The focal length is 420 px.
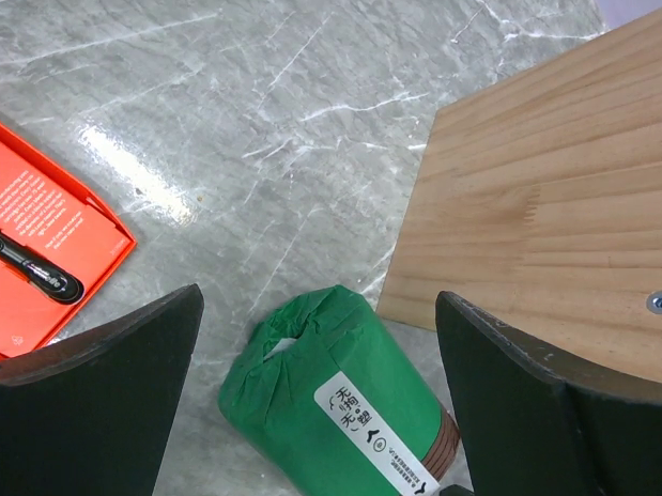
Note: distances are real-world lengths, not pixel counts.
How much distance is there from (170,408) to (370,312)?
0.135m

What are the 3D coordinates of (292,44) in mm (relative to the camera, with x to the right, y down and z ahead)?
(-30, -158, 324)

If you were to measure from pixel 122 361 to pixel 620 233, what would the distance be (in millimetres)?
216

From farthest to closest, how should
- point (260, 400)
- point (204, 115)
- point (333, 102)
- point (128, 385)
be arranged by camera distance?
point (333, 102)
point (204, 115)
point (260, 400)
point (128, 385)

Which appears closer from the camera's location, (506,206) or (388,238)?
(506,206)

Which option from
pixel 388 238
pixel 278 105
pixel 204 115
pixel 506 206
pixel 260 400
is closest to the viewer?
pixel 260 400

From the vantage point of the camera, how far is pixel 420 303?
1.014 ft

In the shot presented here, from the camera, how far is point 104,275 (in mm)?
254

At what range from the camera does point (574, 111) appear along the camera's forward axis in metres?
0.249

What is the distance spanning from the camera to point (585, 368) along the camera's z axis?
3.15 inches

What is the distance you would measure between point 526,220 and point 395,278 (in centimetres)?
12.4

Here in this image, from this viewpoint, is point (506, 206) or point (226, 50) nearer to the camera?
point (506, 206)

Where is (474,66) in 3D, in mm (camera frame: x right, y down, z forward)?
(141, -178, 409)

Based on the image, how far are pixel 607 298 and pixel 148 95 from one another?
294 mm

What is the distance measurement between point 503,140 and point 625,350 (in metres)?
0.168

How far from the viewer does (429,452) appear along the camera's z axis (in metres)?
0.241

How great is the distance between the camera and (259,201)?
31.2cm

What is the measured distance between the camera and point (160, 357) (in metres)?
0.116

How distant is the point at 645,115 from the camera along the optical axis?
21.0 centimetres

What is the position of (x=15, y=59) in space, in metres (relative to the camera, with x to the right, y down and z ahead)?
(-0.187, -0.112, 0.248)

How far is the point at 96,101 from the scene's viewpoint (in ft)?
0.872

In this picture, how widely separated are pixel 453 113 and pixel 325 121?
0.377 feet

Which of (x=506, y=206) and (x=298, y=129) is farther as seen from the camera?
(x=298, y=129)
